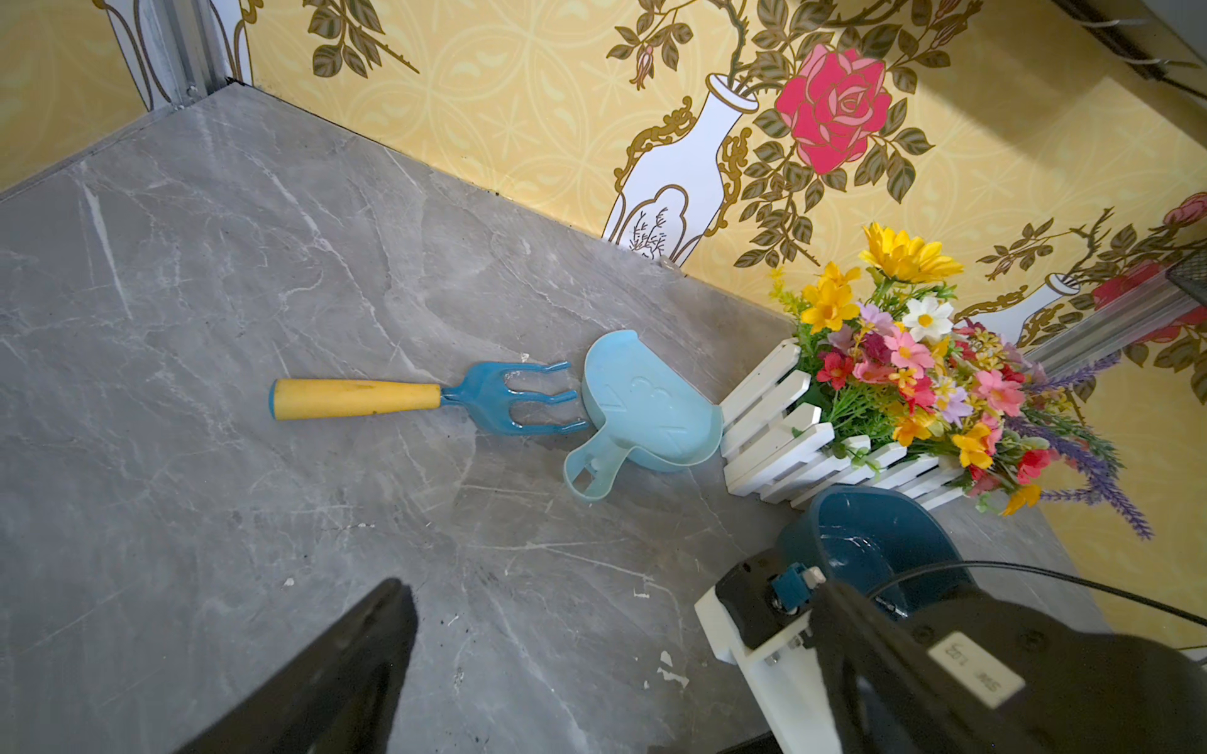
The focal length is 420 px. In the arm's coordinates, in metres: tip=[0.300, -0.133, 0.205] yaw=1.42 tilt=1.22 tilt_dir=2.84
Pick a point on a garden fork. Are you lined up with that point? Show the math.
Garden fork: pixel (425, 398)
Where the gripper would land if lowered vertically: (470, 697)
Gap right in the picture ~ -0.070 m
Gap up in the picture ~ 0.162 m
Picture right, in the arm's axes = (cos(yaw), sin(yaw)) = (cos(1.42), sin(1.42)) = (0.150, 0.989)
Picture up, in the arm's axes = (-sin(yaw), cos(yaw)) = (-0.989, 0.150)
Move = gap right * picture right + gap up * picture up = -0.070 * (0.150, 0.989) + 0.162 * (-0.989, 0.150) = (-0.171, -0.045) m
New position = tip + move = (0.300, -0.133) + (-0.171, -0.045) = (0.129, -0.178) m
Distance to move = sqrt((-0.171)**2 + (-0.045)**2) = 0.177 m
Lined up (within 0.02 m)? 0.177 >= 0.02, so no
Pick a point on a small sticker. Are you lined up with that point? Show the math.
Small sticker: pixel (976, 666)
Where the gripper would land if lowered vertically: (470, 697)
Gap right in the picture ~ 0.106 m
Gap up in the picture ~ -0.007 m (measured in the arm's xy plane; from this camera angle, the point appears above the landing spot)
Picture right, in the arm's axes = (cos(yaw), sin(yaw)) = (cos(1.42), sin(1.42)) = (0.150, 0.989)
Picture up, in the arm's axes = (-sin(yaw), cos(yaw)) = (-0.989, 0.150)
Move = gap right * picture right + gap up * picture up = 0.106 * (0.150, 0.989) + (-0.007) * (-0.989, 0.150) = (0.023, 0.104) m
New position = tip + move = (0.300, -0.133) + (0.023, 0.104) = (0.323, -0.029) m
Distance to move = sqrt(0.023**2 + 0.104**2) = 0.107 m
Lined up (within 0.02 m)? 0.107 >= 0.02, so no
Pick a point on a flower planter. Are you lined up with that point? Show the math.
Flower planter: pixel (816, 431)
Where the gripper would land if lowered vertically: (470, 697)
Gap right in the picture ~ 0.200 m
Gap up in the picture ~ 0.146 m
Picture right, in the arm's axes = (cos(yaw), sin(yaw)) = (cos(1.42), sin(1.42)) = (0.150, 0.989)
Picture up, in the arm's axes = (-sin(yaw), cos(yaw)) = (-0.989, 0.150)
Move = gap right * picture right + gap up * picture up = 0.200 * (0.150, 0.989) + 0.146 * (-0.989, 0.150) = (-0.114, 0.220) m
New position = tip + move = (0.300, -0.133) + (-0.114, 0.220) = (0.186, 0.087) m
Distance to move = sqrt((-0.114)**2 + 0.220**2) = 0.248 m
Lined up (within 0.02 m)? 0.248 >= 0.02, so no
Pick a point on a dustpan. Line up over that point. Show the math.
Dustpan: pixel (646, 412)
Where the gripper would land if lowered vertically: (470, 697)
Gap right in the picture ~ 0.121 m
Gap up in the picture ~ 0.214 m
Picture right, in the arm's axes = (cos(yaw), sin(yaw)) = (cos(1.42), sin(1.42)) = (0.150, 0.989)
Picture up, in the arm's axes = (-sin(yaw), cos(yaw)) = (-0.989, 0.150)
Move = gap right * picture right + gap up * picture up = 0.121 * (0.150, 0.989) + 0.214 * (-0.989, 0.150) = (-0.193, 0.152) m
New position = tip + move = (0.300, -0.133) + (-0.193, 0.152) = (0.107, 0.019) m
Distance to move = sqrt((-0.193)**2 + 0.152**2) = 0.246 m
Lined up already (within 0.02 m)? 0.246 >= 0.02, so no
